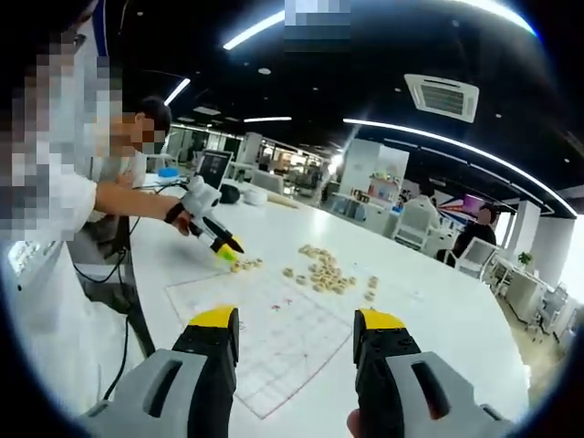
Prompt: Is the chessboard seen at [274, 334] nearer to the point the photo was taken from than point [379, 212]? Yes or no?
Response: yes

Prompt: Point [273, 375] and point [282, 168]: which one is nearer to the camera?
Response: point [273, 375]

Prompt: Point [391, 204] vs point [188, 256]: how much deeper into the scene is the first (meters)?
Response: 3.44

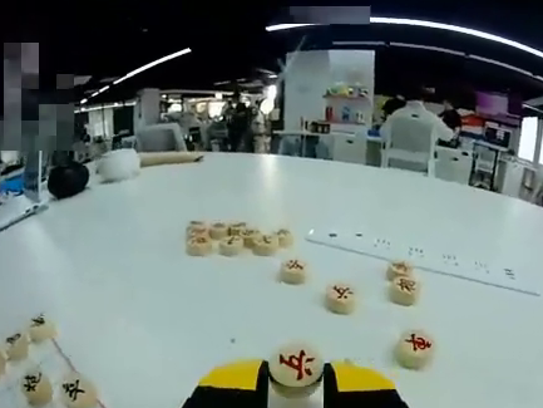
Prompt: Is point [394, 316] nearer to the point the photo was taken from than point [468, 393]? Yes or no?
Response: no

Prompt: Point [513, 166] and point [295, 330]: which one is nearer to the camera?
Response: point [295, 330]

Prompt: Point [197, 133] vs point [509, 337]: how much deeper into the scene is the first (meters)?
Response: 4.82

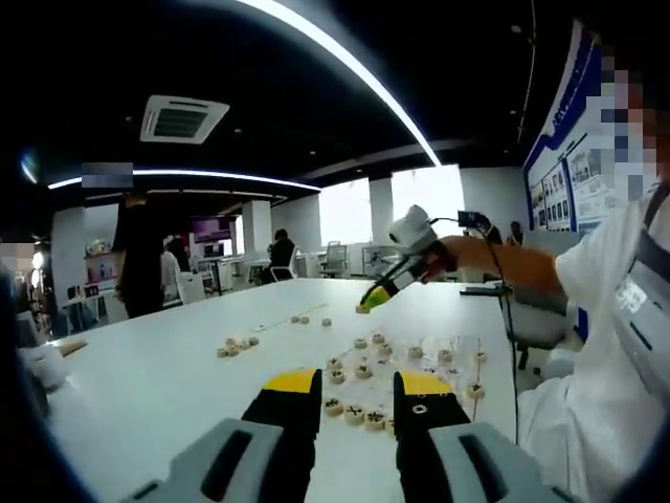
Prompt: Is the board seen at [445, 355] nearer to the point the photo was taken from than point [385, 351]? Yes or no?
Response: yes

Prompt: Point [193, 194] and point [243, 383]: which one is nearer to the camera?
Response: point [243, 383]

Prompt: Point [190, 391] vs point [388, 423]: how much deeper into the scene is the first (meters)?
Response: 0.05

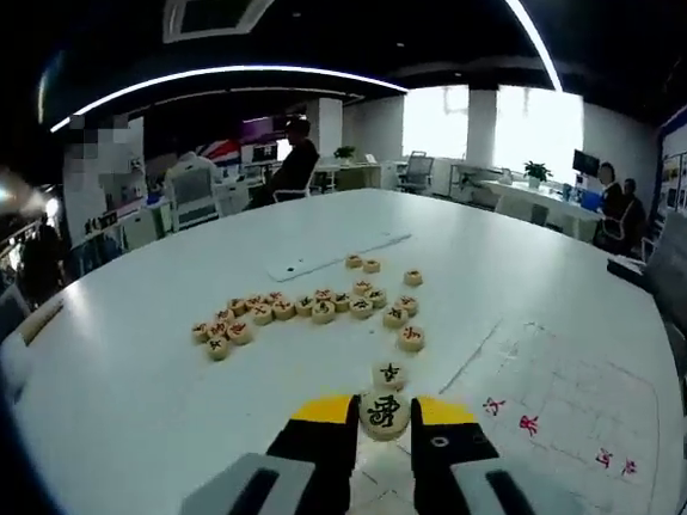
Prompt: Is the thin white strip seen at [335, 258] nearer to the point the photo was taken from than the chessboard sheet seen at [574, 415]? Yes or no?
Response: no

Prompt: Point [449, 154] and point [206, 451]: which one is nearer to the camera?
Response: point [206, 451]

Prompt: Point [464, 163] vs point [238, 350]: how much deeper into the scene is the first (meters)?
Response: 4.20

